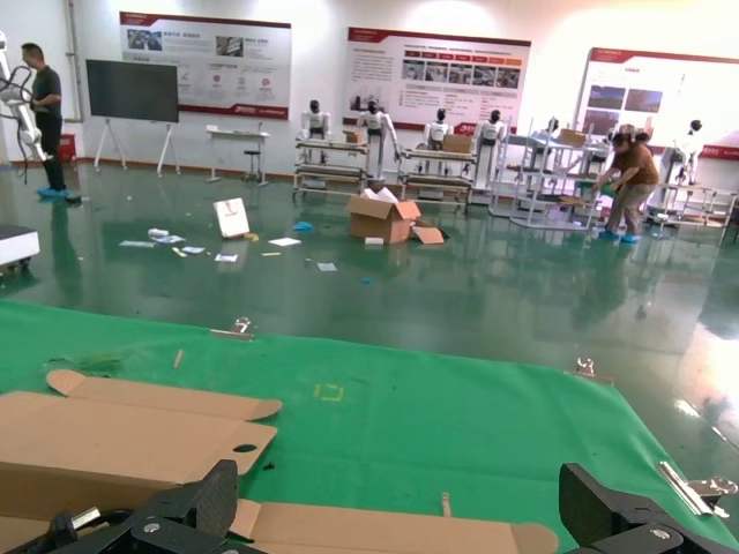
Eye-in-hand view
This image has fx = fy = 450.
Q: I'm trying to tell which is farther from the camera, point (685, 109) or point (348, 531).
A: point (685, 109)
Q: What's the camera's distance to point (619, 120) (m)? Just the number.
A: 4.77
Q: Depth reading at point (704, 29) (m)? Just the number.
A: 4.45
Q: Between point (244, 141) and point (679, 159), which is further from where the shot was taken?
A: point (244, 141)
Q: What's the z-distance of point (199, 128) from the camera (m)? Just the number.
A: 5.83
Q: distance point (199, 128) and point (685, 109)
I need it in m. Just the number.
A: 5.62
